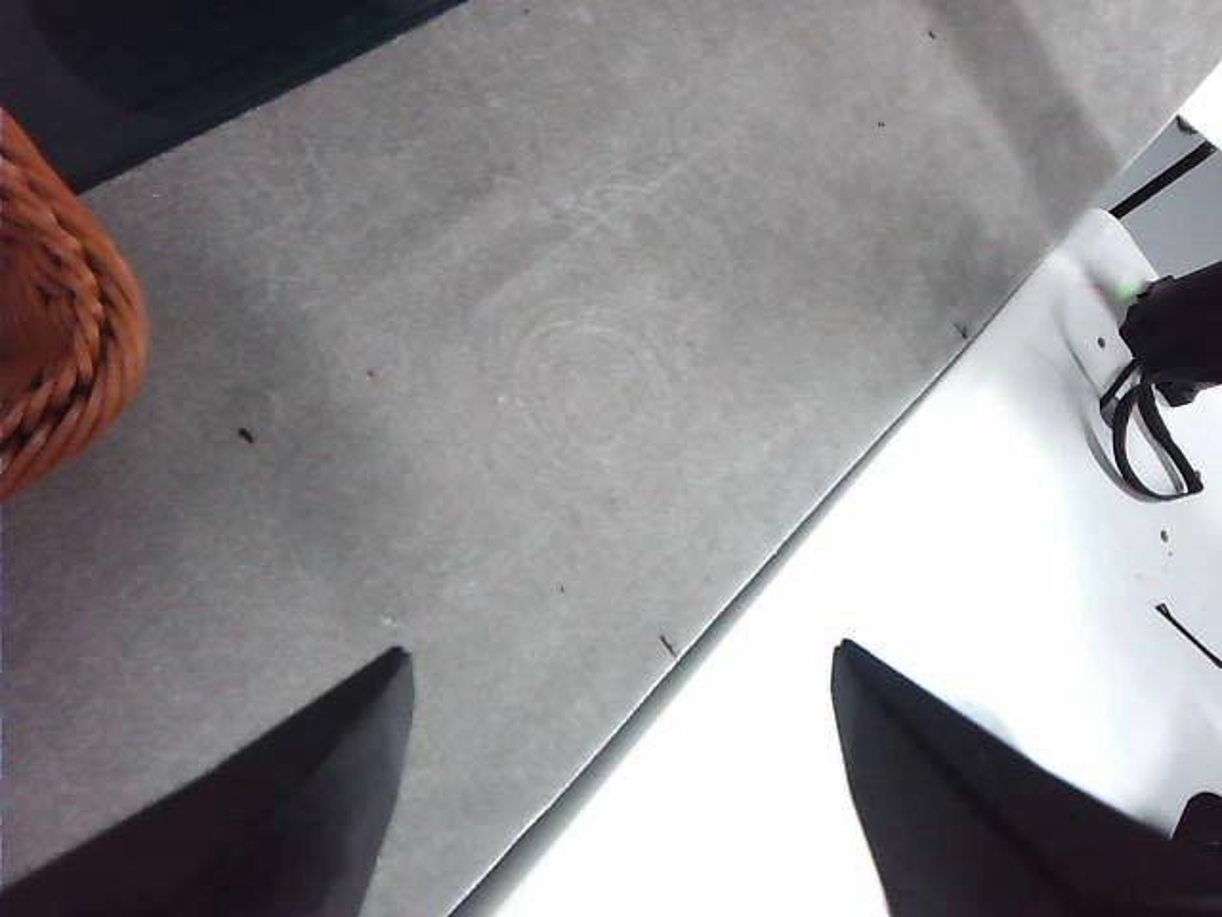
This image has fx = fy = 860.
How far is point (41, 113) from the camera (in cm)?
25.6
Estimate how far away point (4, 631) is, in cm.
23.0
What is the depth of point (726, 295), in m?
0.360
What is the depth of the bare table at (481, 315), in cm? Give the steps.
Real size ≈ 24.2 cm
Opposite edges: (251, 112), (764, 564)
Size in the image = √((764 − 251)² + (564 − 112)²) = 684 px
Depth = focal length × real size ÷ size in the image = 860 × 24.2 ÷ 684 = 30.4 cm
